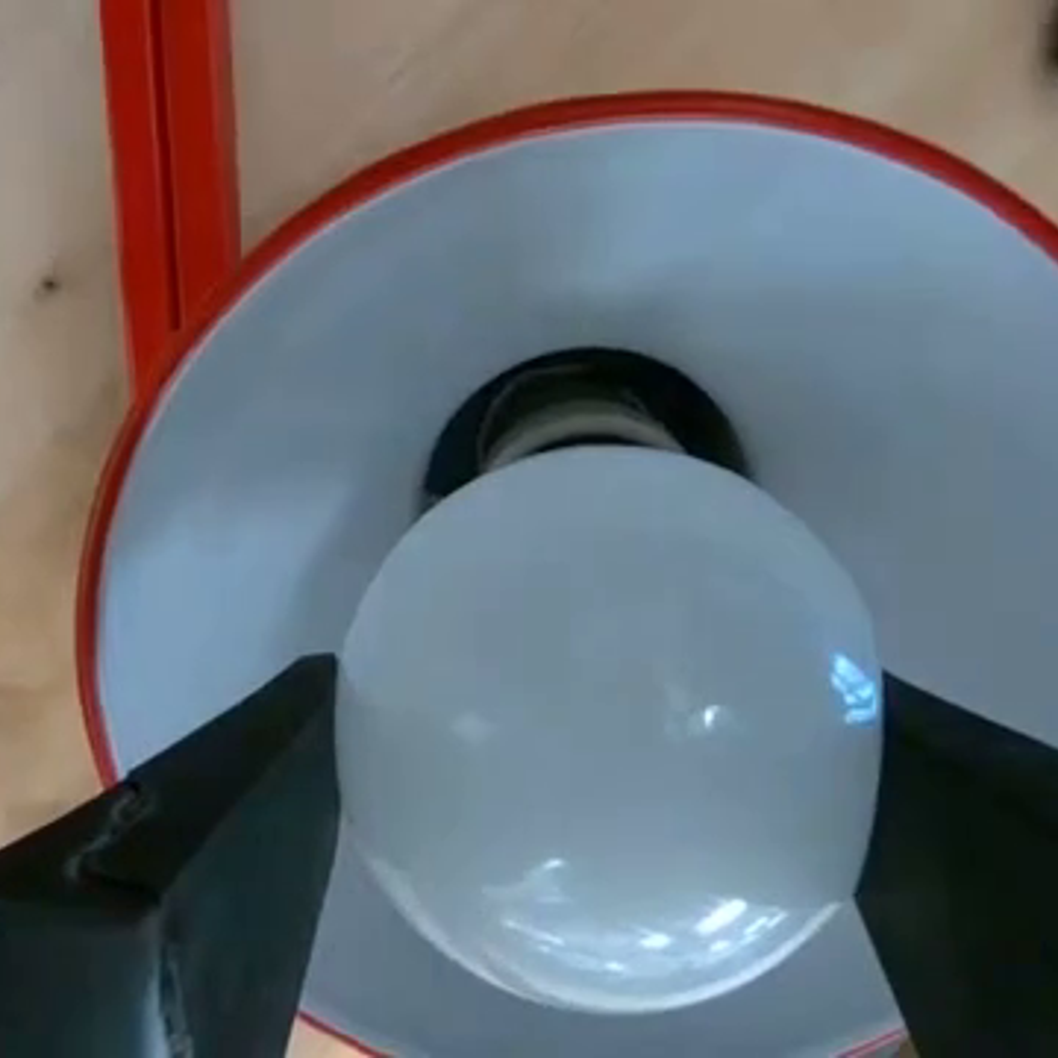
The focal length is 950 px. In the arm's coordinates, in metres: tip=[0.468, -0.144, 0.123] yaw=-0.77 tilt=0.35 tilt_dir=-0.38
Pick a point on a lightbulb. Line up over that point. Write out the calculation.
Lightbulb: at (609, 733)
Spot straight below the gripper: (583, 692)
Error right in the picture ≈ -0.006 m, after correcting for the viewing angle (in raw pixels, the point is right of the landing spot)
Error up in the picture ≈ 0.004 m
Picture right, in the arm's axes = (cos(yaw), sin(yaw)) = (cos(-0.77), sin(-0.77)) = (0.718, -0.696)
Picture up, in the arm's axes = (-sin(yaw), cos(yaw)) = (0.696, 0.718)
Move = error right · picture right + error up · picture up = -0.006 · (0.718, -0.696) + 0.004 · (0.696, 0.718) = (-0.002, 0.007) m
New position = tip + move = (0.468, -0.144) + (-0.002, 0.007) = (0.466, -0.137) m
Length of the move = √((-0.002)² + 0.007²) = 0.007 m
Lined up before moving (within 0.02 m)? 0.007 < 0.02, so yes
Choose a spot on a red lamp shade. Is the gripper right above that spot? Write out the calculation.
Red lamp shade: at (645, 339)
Spot straight below the gripper: (583, 692)
Error right in the picture ≈ 0.006 m
Error up in the picture ≈ 0.040 m
Picture right, in the arm's axes = (cos(yaw), sin(yaw)) = (cos(-0.77), sin(-0.77)) = (0.718, -0.696)
Picture up, in the arm's axes = (-sin(yaw), cos(yaw)) = (0.696, 0.718)
Move = error right · picture right + error up · picture up = 0.006 · (0.718, -0.696) + 0.040 · (0.696, 0.718) = (0.032, 0.025) m
New position = tip + move = (0.468, -0.144) + (0.032, 0.025) = (0.500, -0.119) m
Length of the move = √(0.032² + 0.025²) = 0.041 m
Lined up (within 0.02 m)? 0.041 ≥ 0.02, so no
